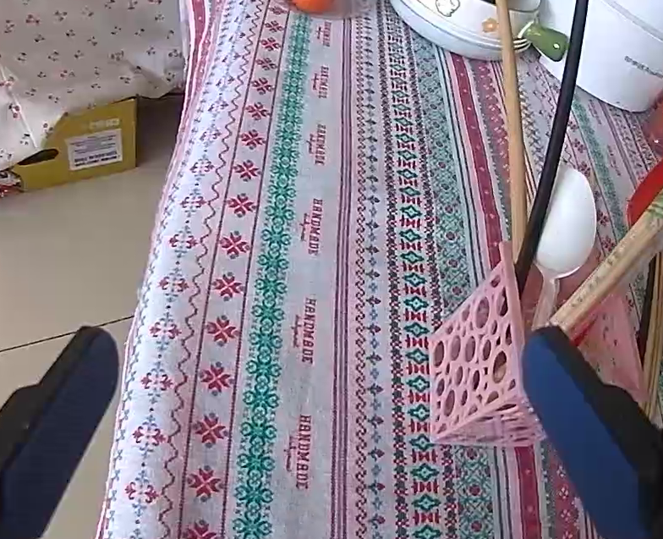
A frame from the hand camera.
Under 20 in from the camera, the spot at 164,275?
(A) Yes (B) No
(A)

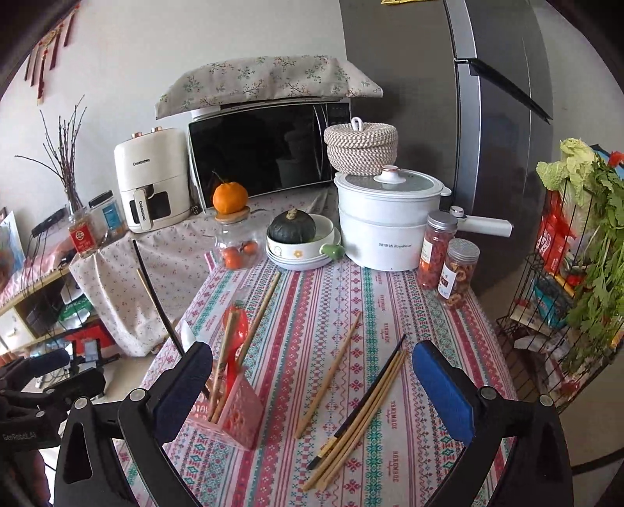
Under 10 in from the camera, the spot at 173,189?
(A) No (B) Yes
(A)

